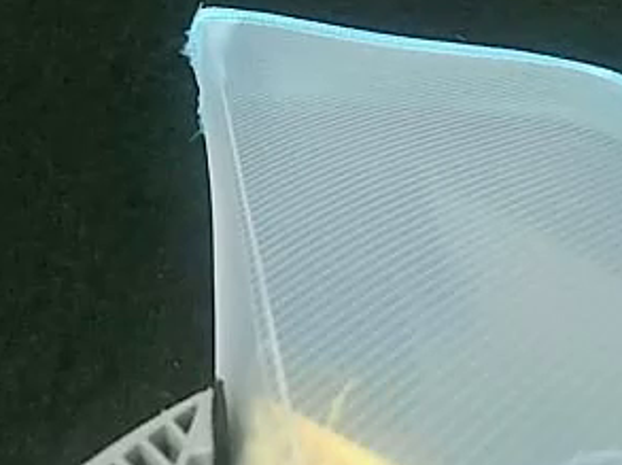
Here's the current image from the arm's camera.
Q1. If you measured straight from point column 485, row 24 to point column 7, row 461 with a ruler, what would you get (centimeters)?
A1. around 19.4 centimeters

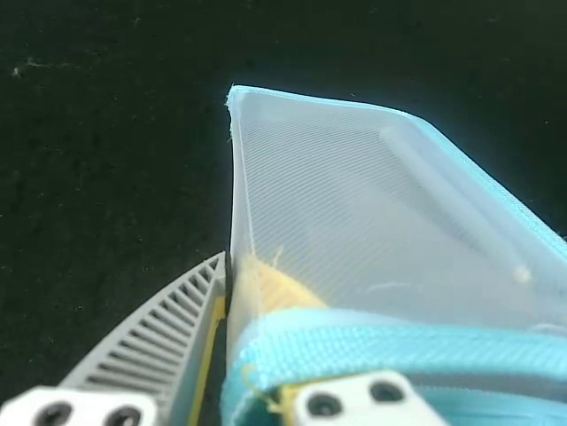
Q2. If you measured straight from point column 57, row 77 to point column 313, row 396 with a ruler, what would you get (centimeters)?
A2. around 30.1 centimeters

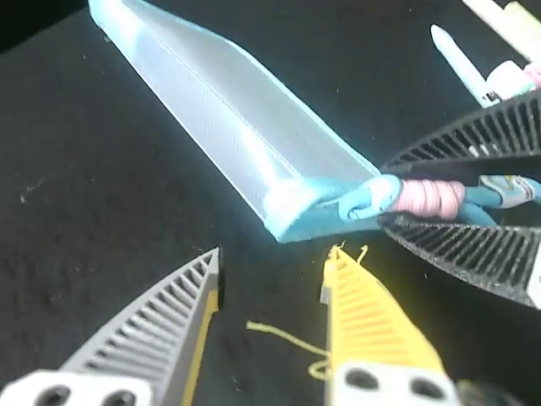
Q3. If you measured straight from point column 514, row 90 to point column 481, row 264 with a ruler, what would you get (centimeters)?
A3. around 21.1 centimeters

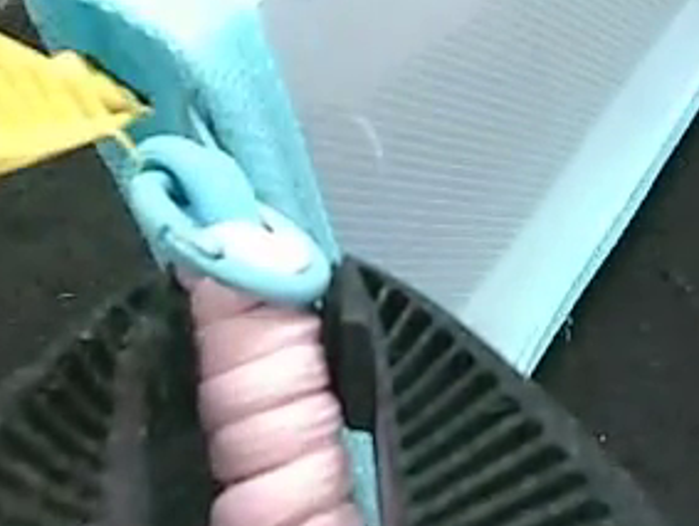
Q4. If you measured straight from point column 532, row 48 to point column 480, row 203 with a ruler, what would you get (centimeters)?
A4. around 3.0 centimeters

